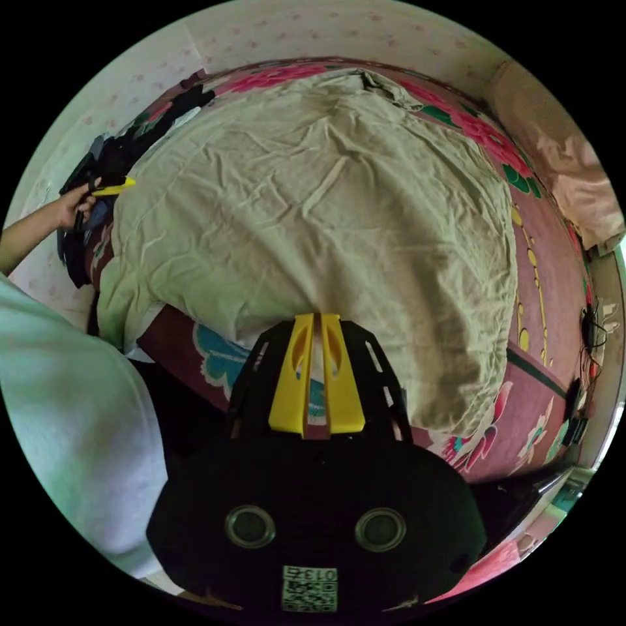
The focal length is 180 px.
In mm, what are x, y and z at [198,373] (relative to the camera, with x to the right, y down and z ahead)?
(-142, 65, 193)

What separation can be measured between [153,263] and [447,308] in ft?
1.205

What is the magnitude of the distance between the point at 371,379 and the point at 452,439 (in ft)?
0.708

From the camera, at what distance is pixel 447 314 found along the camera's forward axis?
0.169 metres

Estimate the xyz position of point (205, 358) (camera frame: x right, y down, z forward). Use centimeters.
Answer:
(-12.9, 4.5, 19.1)

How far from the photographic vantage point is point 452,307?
0.166 meters

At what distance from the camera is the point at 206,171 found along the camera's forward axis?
209mm

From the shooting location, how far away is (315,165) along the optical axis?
0.647 ft

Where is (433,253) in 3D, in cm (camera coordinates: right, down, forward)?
(13.3, -7.5, 17.3)

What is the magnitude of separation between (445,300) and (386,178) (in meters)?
0.173

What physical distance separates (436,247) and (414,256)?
0.108ft

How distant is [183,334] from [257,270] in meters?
0.127

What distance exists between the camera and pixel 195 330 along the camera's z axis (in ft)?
0.638

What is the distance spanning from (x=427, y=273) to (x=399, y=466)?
0.190 metres

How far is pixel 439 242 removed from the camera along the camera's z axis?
0.567 ft

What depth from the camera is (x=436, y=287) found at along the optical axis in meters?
0.171

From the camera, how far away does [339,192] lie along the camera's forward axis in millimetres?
188

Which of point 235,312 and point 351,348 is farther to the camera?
point 235,312

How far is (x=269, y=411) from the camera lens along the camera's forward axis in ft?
0.208

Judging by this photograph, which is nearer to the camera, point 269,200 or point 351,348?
point 351,348
